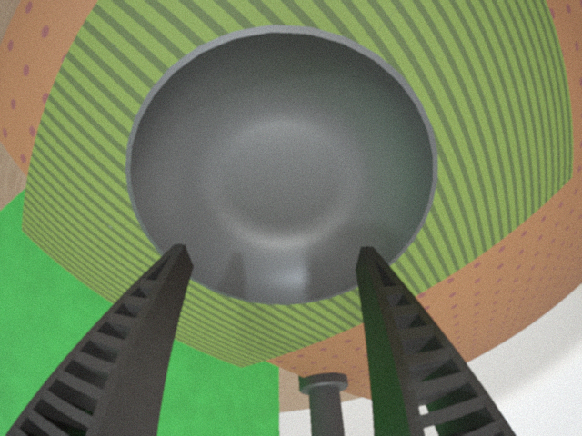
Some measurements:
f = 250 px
Exercise: find the lateral displacement from the fingertips to the surface at [457, 322].
A) 10 inches left
B) 10 inches right
Answer: B
Is the bowl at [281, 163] within a radius of 5.1 inches around the gripper fingertips?
A) Yes
B) No
Answer: A
Looking at the image, how far left or right of the fingertips is the surface at [533, 158]?
A) 9 inches left
B) 9 inches right
Answer: B
what sideways move puts the gripper in line with the surface at [482, 259]?
A) 8 inches right
B) 8 inches left
Answer: A
